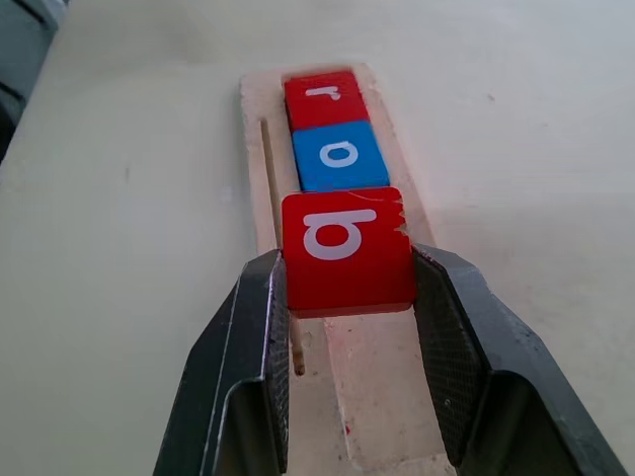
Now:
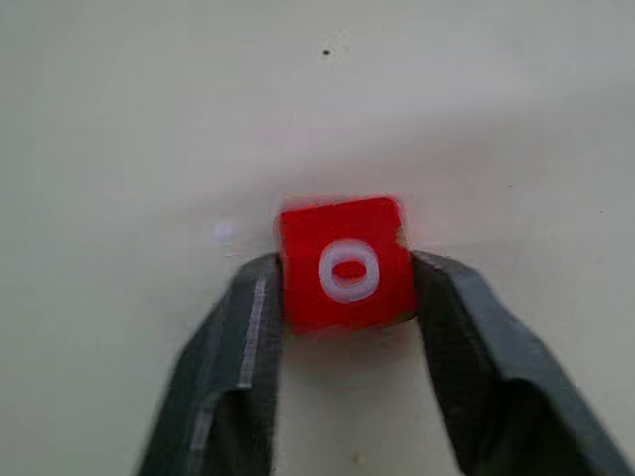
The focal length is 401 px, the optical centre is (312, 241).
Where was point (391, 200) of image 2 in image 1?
moved
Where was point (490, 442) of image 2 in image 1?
on the gripper
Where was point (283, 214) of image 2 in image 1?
moved
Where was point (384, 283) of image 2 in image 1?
moved
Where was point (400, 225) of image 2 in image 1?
moved
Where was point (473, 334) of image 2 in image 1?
on the gripper
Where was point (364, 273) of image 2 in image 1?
moved
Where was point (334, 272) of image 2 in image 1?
moved
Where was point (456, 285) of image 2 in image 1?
on the gripper
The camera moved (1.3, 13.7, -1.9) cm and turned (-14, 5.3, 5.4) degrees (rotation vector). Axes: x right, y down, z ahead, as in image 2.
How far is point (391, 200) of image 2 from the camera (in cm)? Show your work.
Same point in image 1: it moved, so can't triangulate
Estimated depth: about 9.8 cm
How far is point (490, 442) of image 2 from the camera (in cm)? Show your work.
Same point in image 1: it moves with the camera, so can't triangulate
Estimated depth: about 6.3 cm
